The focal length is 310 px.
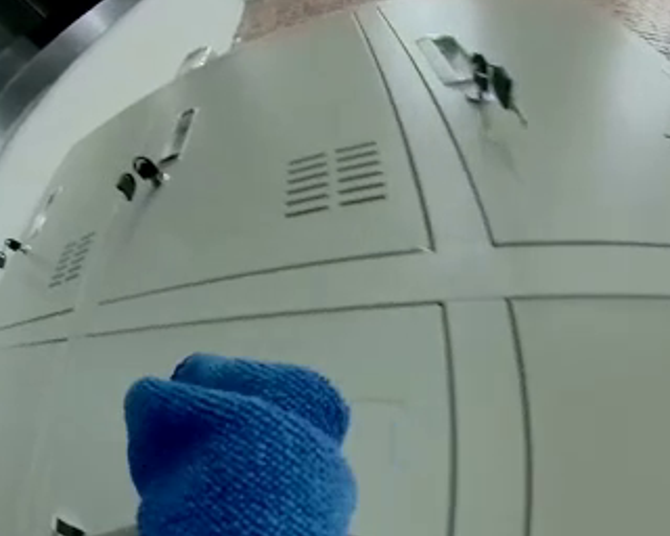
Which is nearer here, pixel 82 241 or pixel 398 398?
pixel 398 398

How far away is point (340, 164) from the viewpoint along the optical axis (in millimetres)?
236

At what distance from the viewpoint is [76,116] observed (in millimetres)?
596

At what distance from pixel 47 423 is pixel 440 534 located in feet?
0.94

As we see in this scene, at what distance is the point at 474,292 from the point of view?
159 millimetres

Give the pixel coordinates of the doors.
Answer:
(643, 447)

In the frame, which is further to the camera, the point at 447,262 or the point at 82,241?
the point at 82,241

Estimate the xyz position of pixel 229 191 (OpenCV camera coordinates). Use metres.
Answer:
(-0.081, -0.065, 0.253)

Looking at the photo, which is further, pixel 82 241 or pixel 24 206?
pixel 24 206

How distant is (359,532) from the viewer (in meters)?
0.10

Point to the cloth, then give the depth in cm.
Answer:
[237, 526], 4.2 cm

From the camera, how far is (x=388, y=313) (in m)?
0.16

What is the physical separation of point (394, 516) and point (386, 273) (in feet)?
0.38

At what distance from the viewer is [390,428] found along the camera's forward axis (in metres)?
0.13

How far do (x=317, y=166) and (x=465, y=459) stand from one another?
204mm

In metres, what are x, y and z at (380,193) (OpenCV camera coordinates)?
(0.028, -0.046, 0.210)

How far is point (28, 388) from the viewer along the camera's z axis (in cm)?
19.0

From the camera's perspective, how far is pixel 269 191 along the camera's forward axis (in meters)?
0.24

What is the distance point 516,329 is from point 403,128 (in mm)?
161
